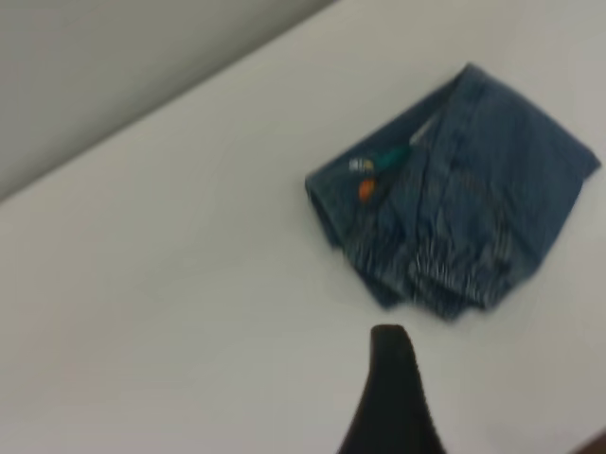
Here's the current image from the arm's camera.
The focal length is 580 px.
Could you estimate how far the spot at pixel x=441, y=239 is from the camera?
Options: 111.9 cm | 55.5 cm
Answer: 55.5 cm
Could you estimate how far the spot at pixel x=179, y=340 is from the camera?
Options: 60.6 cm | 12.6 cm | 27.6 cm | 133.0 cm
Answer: 60.6 cm
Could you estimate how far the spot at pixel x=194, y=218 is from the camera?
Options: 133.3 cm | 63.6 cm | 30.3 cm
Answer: 63.6 cm
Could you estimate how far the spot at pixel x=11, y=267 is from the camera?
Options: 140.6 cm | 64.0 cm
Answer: 64.0 cm
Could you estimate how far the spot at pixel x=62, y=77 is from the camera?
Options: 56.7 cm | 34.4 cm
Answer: 56.7 cm
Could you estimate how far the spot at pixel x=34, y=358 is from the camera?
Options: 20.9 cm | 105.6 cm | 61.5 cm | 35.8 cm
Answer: 61.5 cm
